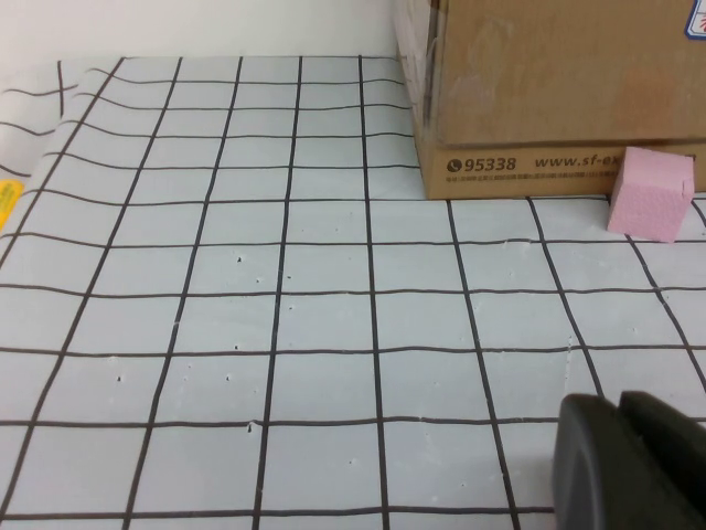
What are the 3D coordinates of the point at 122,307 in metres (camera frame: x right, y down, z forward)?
(-0.113, 0.016, 0.333)

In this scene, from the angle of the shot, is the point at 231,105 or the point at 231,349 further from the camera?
the point at 231,105

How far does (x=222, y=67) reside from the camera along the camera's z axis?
0.538m

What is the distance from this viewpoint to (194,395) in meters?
0.291

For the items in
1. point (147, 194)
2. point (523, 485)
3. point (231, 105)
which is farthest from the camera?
point (231, 105)

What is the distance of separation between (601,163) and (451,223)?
3.56 inches

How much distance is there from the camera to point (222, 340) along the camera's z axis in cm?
31.5

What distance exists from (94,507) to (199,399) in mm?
59

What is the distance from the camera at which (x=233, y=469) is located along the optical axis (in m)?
0.263

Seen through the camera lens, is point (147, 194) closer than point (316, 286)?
No

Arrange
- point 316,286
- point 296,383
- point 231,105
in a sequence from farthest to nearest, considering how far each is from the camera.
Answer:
1. point 231,105
2. point 316,286
3. point 296,383

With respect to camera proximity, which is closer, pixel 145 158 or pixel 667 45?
pixel 667 45

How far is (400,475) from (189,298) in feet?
0.469

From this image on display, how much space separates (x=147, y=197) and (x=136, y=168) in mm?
35

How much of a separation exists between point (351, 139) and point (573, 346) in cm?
21.6

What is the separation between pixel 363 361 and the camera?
30.4cm

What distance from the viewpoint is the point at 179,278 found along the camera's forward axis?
34.8cm

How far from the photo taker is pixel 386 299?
1.095 feet

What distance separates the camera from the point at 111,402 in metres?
0.289

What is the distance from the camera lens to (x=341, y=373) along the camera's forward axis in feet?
0.981

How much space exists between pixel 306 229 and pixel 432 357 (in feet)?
0.382

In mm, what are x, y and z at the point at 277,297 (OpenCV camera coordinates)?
(-37, 12, 337)

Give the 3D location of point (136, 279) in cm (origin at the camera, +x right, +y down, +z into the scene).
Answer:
(-11.1, 0.3, 34.8)
